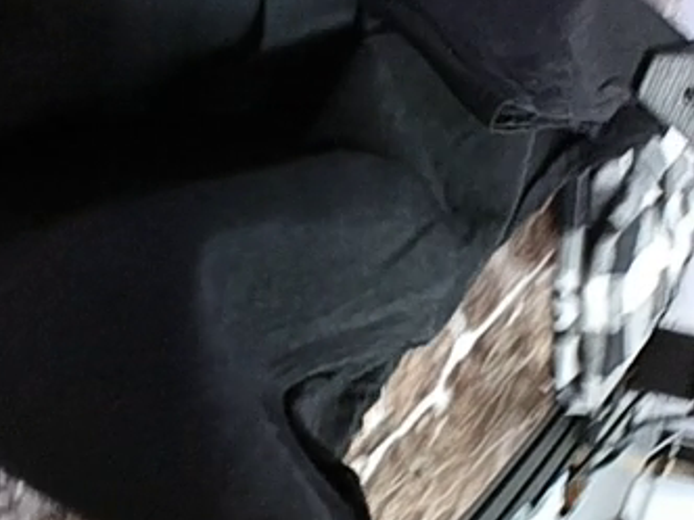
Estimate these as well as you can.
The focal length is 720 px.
Prompt: I'm trying to tell which is farther from the camera, the spot at (x=573, y=65) or the spot at (x=51, y=46).
Response: the spot at (x=573, y=65)

Prompt: I'm trying to tell which is farther from the camera, the spot at (x=136, y=374) or the spot at (x=623, y=249).
Response: the spot at (x=623, y=249)

Prompt: I'm trying to tell which is farther from the camera, the spot at (x=435, y=452) or the spot at (x=11, y=335).
Response: the spot at (x=435, y=452)

Prompt: Give me the depth of the spot at (x=5, y=274). I need it in meters.
Response: 0.106 m

Prompt: Please give distance of the spot at (x=623, y=249) from the spot at (x=11, y=335). I need it in meters.
Response: 0.353 m

